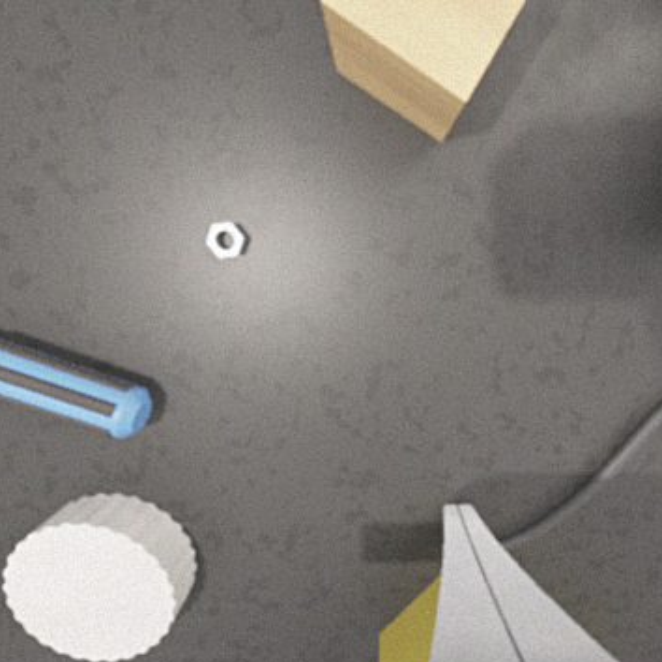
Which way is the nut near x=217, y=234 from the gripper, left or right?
Left, I think.
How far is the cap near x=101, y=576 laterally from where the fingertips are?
Approximately 0.126 meters to the left.
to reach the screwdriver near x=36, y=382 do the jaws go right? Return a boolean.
False
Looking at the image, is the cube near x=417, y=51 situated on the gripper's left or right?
The cube near x=417, y=51? left.
